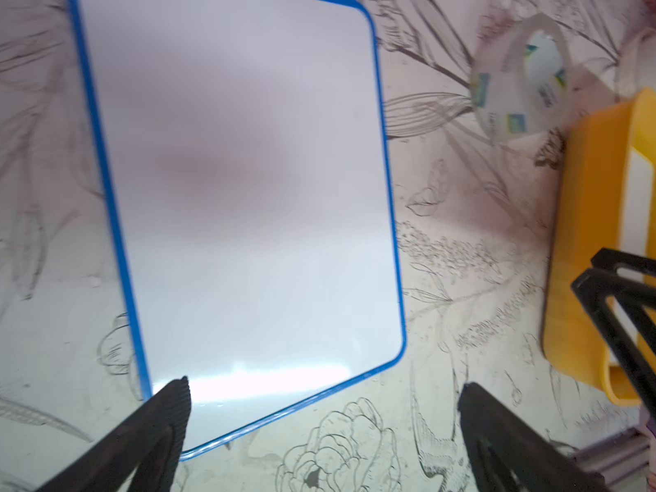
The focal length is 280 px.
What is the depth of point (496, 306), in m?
0.328
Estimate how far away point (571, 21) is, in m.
0.386
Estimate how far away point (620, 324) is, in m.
0.144
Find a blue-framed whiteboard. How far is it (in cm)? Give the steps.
Location: (236, 93)
Opposite edges: (112, 232), (390, 182)
Size in the image = √((390 − 112)² + (232 − 182)²) = 282 px
True size ≈ 21.3 cm
Distance = focal length × true size / size in the image = 280 × 21.3 / 282 = 21.1 cm
